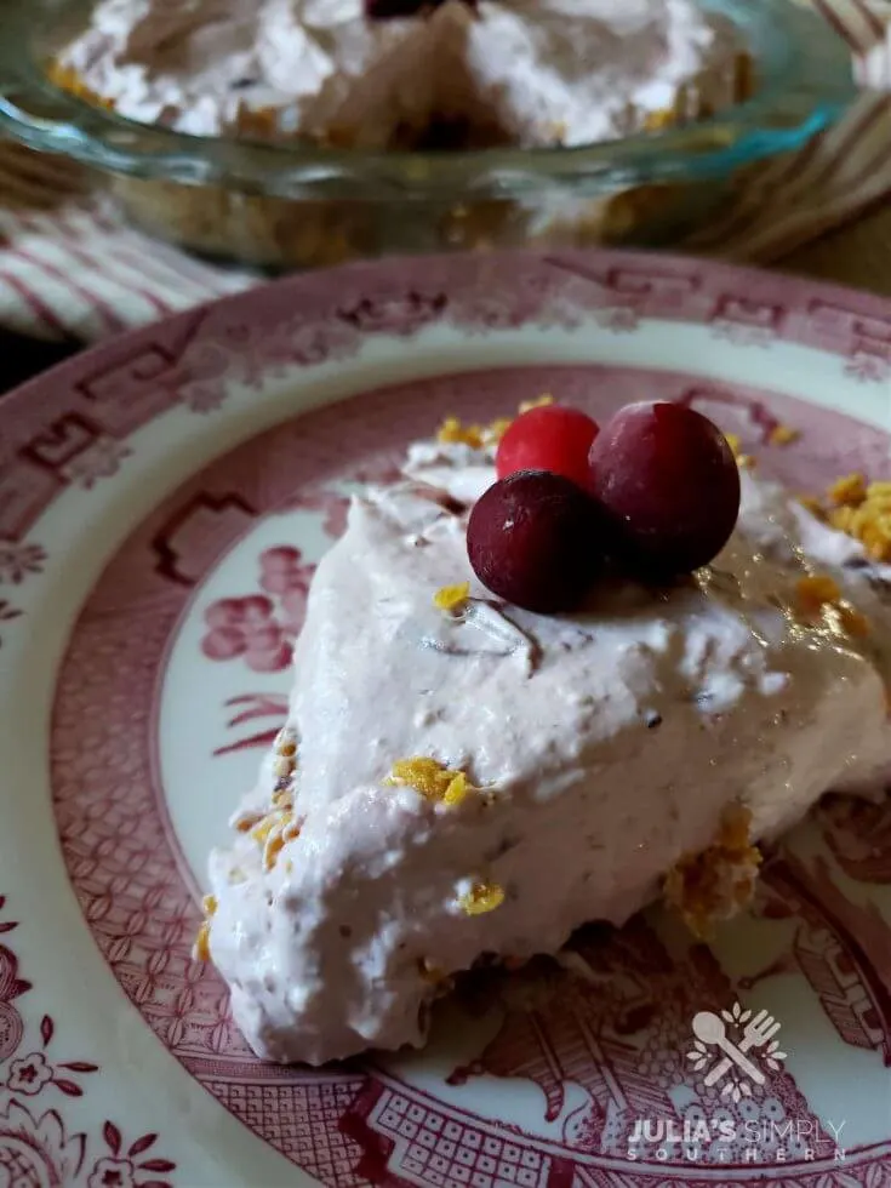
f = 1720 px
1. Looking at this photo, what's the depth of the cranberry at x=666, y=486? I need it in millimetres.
177 millimetres
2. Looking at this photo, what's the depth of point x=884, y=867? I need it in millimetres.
192 millimetres
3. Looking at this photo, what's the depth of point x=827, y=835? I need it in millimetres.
195 millimetres
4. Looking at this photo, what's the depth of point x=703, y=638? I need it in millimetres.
179 millimetres
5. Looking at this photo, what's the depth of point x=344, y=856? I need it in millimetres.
166 millimetres
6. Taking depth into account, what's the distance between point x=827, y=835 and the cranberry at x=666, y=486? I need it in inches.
1.9 inches
